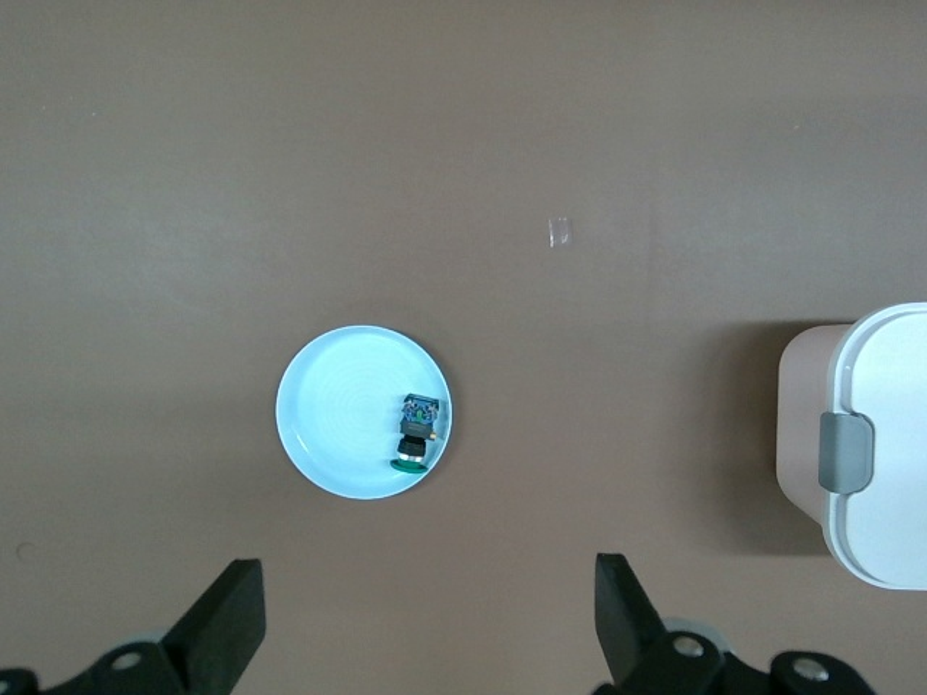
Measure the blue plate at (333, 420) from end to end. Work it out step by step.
True span ≈ 18.5 cm
Edge pixels: (275, 412), (452, 412)
Apparent span = 452 - 275 = 177 px
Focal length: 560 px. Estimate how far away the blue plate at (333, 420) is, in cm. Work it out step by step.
Depth = focal length · true span / apparent span = 560 · 18.5 / 177 = 58.5 cm
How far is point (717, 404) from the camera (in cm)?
59.1
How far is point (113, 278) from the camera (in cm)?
59.2
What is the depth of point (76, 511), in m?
0.615
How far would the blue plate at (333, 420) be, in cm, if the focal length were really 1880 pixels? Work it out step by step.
Depth = focal length · true span / apparent span = 1880 · 18.5 / 177 = 196.5 cm
